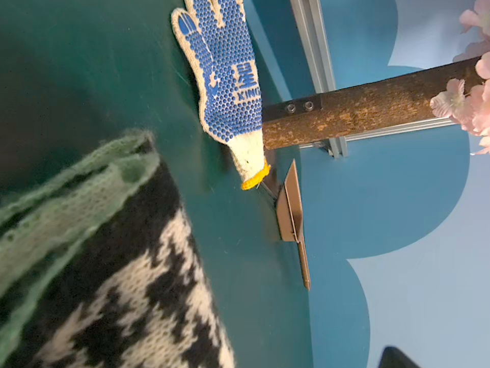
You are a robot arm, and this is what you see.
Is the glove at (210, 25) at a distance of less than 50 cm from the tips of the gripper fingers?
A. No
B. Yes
B
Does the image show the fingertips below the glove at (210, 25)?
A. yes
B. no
A
